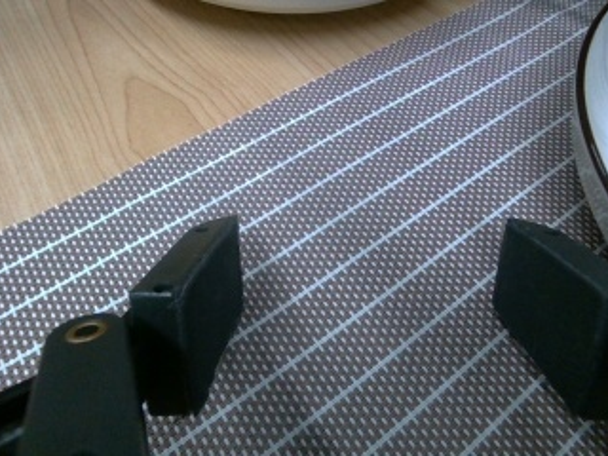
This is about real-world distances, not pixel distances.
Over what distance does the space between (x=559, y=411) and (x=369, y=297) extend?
0.050 m

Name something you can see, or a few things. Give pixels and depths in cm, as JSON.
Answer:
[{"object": "striped placemat", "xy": [325, 190], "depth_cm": 12.3}]

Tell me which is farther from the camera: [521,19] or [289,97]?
[521,19]

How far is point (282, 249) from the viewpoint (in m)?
0.114

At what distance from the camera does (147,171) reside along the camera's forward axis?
128 millimetres

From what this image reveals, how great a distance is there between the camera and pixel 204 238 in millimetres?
81

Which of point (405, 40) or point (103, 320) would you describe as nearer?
point (103, 320)

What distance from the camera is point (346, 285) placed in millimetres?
108

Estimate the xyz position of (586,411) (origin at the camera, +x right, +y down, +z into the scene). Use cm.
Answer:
(4.7, 3.1, 6.6)

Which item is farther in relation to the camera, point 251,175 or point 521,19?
point 521,19

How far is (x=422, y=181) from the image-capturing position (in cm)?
12.4

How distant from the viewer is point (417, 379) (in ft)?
0.313

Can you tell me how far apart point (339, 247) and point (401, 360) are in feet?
0.110

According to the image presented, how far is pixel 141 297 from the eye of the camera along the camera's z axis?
0.062m

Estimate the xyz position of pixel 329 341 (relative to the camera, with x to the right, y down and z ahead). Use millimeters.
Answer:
(6, 28, 101)

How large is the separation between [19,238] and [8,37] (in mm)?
93

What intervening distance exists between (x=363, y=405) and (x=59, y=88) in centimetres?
14.3

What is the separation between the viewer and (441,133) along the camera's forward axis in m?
0.133
